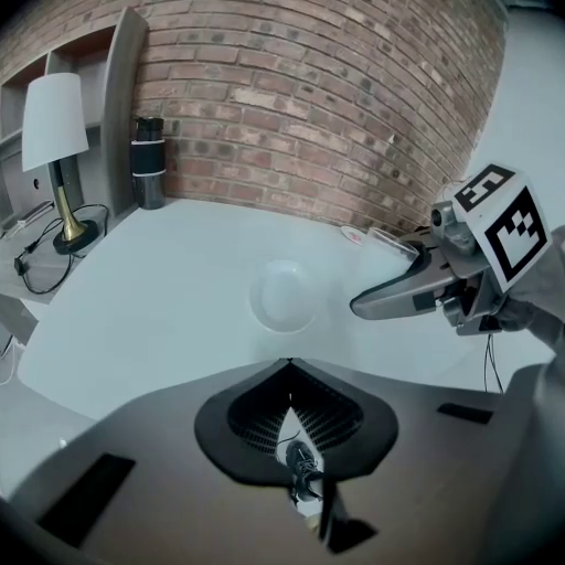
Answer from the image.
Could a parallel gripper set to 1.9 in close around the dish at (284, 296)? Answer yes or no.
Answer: no
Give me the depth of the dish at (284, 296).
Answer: 28.3 cm
